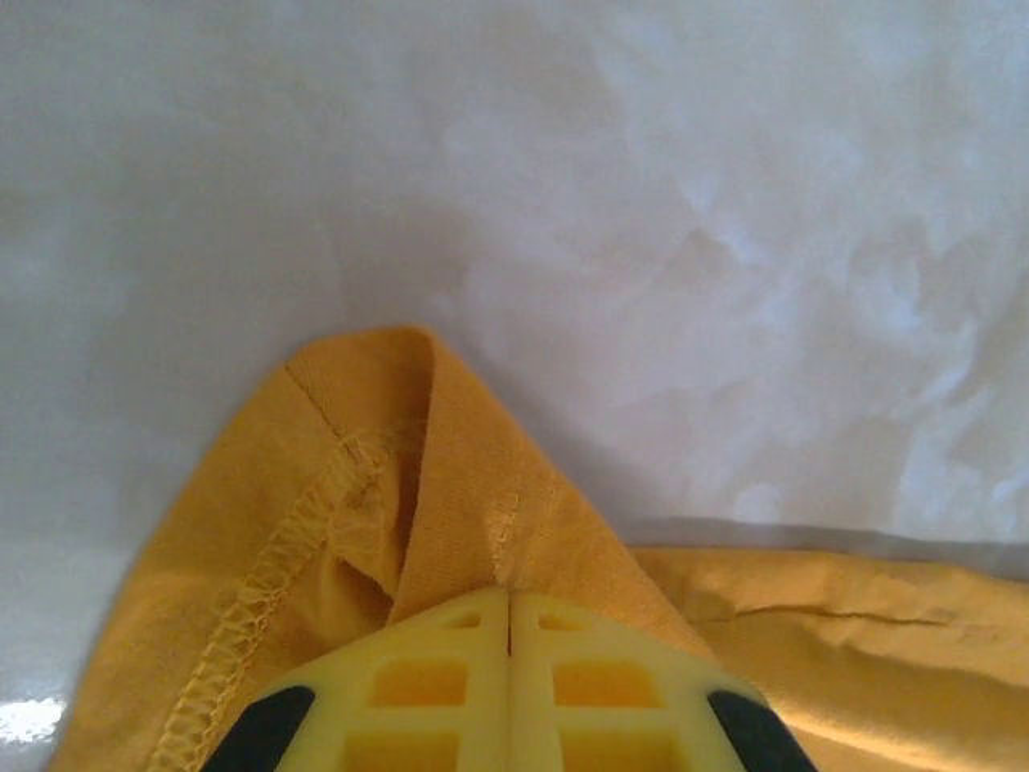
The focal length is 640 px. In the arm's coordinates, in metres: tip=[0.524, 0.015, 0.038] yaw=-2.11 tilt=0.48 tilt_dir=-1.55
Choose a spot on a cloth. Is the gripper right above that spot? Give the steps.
Cloth: pixel (373, 489)
Spot straight below the gripper: (467, 569)
Offset right in the picture ≈ -0.018 m
Offset up in the picture ≈ 0.022 m
Picture right, in the arm's axes = (cos(yaw), sin(yaw)) = (cos(-2.11), sin(-2.11)) = (-0.513, -0.858)
Picture up, in the arm's axes = (-sin(yaw), cos(yaw)) = (0.858, -0.513)
Move = offset right × picture right + offset up × picture up = -0.018 × (-0.513, -0.858) + 0.022 × (0.858, -0.513) = (0.028, 0.004) m
Target = tip + move = (0.524, 0.015) + (0.028, 0.004) = (0.552, 0.019) m
Distance to move = √(0.028² + 0.004²) = 0.028 m
Lined up (within 0.02 m)? 0.028 ≥ 0.02, so no
